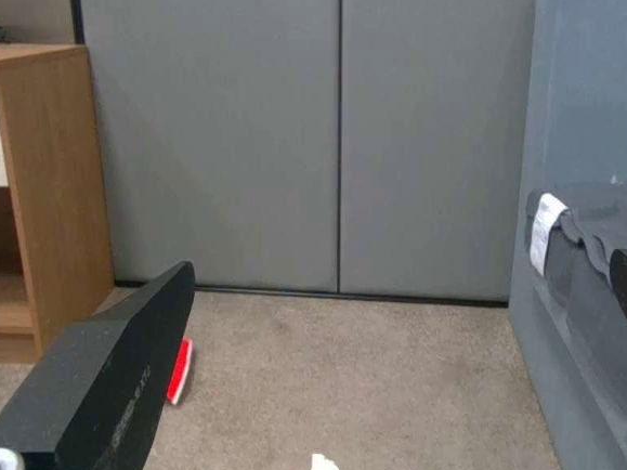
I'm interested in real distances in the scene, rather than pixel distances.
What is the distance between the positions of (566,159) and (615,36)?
17.6 centimetres

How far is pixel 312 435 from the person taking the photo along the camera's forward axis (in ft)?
2.814

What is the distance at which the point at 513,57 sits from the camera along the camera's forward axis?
104.8 centimetres

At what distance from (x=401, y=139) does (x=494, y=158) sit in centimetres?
20.3

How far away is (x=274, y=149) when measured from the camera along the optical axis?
3.864 ft

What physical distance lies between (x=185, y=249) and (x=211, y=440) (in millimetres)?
506

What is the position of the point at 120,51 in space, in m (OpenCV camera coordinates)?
(-0.406, -0.291, 1.171)

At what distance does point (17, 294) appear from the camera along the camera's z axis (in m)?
1.135

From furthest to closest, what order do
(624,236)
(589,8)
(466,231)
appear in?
(466,231)
(589,8)
(624,236)

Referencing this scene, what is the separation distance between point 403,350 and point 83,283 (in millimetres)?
691

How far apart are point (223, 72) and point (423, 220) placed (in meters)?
0.496

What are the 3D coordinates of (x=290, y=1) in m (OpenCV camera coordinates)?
(-0.043, -0.352, 1.084)

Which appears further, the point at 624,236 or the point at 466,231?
the point at 466,231

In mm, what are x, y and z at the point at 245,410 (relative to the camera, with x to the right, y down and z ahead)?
(-116, 228, 910)

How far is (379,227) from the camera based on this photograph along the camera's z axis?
3.897 ft

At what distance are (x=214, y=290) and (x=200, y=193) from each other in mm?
173

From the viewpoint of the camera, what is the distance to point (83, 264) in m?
1.173

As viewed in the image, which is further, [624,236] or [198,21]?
[198,21]

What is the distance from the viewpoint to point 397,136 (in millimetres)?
1125

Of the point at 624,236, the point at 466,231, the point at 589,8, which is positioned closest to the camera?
the point at 624,236

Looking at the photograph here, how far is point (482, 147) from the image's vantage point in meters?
1.106

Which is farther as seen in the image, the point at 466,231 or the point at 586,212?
the point at 466,231

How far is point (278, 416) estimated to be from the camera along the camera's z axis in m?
0.899
